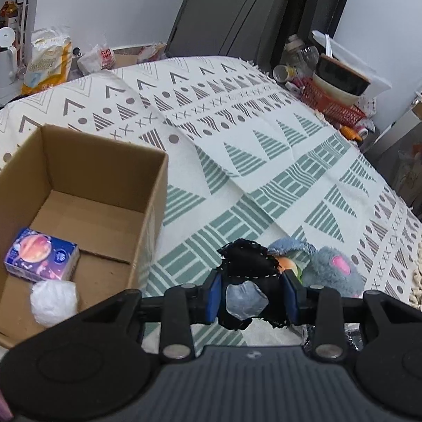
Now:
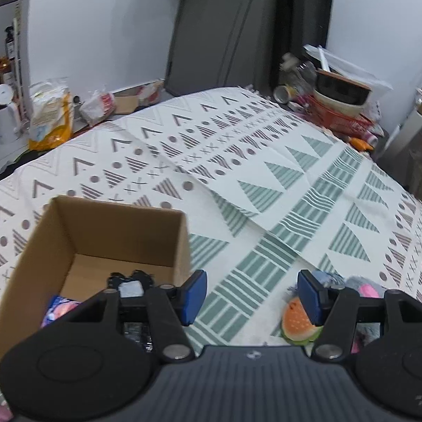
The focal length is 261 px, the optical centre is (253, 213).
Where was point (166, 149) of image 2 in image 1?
[157, 102]
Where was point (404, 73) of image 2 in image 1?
[405, 75]
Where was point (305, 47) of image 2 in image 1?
[313, 32]
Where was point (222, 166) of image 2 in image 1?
[210, 127]
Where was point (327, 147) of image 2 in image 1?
[317, 128]
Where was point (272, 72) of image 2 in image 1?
[275, 52]
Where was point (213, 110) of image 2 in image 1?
[210, 74]
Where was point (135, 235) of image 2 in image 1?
[114, 173]
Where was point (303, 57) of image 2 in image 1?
[309, 41]
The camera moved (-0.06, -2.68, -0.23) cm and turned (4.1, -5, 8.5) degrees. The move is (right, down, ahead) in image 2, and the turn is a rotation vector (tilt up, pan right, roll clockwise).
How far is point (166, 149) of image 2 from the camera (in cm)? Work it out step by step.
In image 1: (157, 102)
Lens distortion: too large to triangulate
Depth ≈ 45.4 cm
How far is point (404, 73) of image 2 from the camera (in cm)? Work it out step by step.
In image 1: (405, 75)
Lens distortion: too large to triangulate
Depth ≈ 79.1 cm
